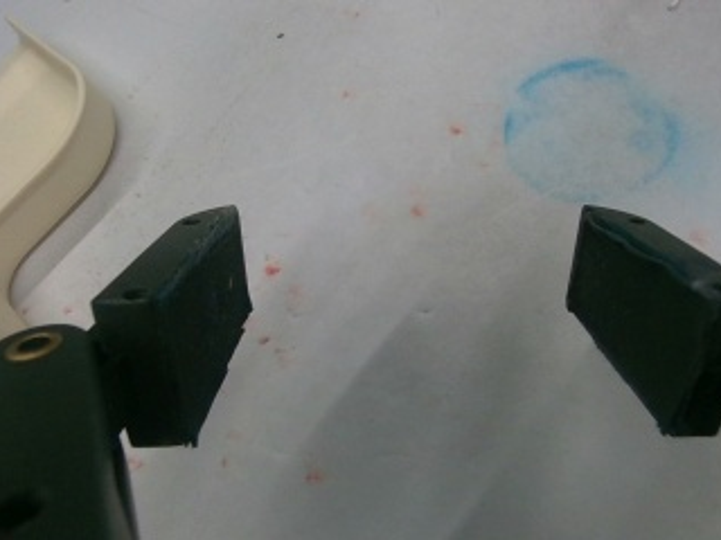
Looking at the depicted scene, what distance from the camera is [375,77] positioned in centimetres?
16.3

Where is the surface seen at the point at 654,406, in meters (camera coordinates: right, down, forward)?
(0.048, 0.022, 0.077)

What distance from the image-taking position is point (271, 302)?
0.140 metres

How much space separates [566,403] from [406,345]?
0.040 m

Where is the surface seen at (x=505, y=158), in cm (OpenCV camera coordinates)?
(4.2, -3.2, 13.7)

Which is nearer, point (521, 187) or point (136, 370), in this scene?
point (136, 370)

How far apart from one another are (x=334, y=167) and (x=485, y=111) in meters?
0.049

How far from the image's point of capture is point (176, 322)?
79 mm

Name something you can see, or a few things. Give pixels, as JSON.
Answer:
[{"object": "ring", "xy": [591, 127]}]

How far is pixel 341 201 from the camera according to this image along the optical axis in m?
0.147

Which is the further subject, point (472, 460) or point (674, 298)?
point (472, 460)

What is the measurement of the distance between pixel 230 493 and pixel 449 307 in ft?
0.236

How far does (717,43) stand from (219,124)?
0.157 m

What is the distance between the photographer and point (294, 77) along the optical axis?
0.173 meters

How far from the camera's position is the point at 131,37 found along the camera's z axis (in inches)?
8.27

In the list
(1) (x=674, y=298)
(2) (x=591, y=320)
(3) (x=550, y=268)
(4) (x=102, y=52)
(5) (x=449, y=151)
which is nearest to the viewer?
(1) (x=674, y=298)

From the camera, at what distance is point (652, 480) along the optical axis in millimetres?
99

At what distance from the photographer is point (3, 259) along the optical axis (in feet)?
0.540
